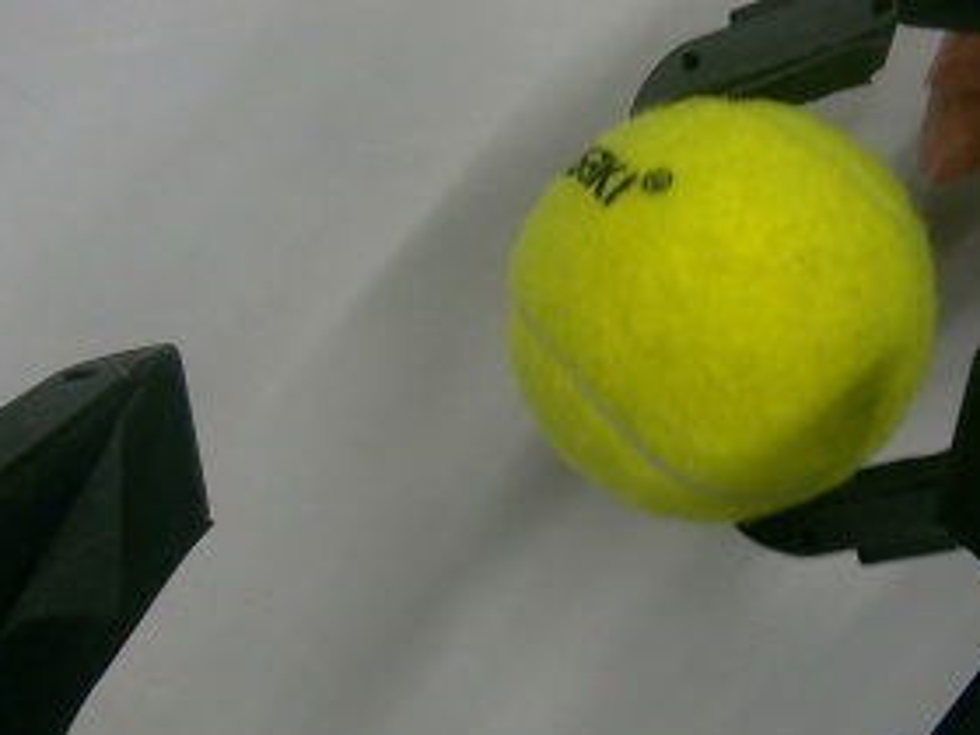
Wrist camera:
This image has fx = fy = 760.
camera to the tennis ball located at x=722, y=316 distance pls Maybe 9.4 centimetres.
Let's figure out how wide the tennis ball located at x=722, y=316 is. I'd estimate 5.5 centimetres.
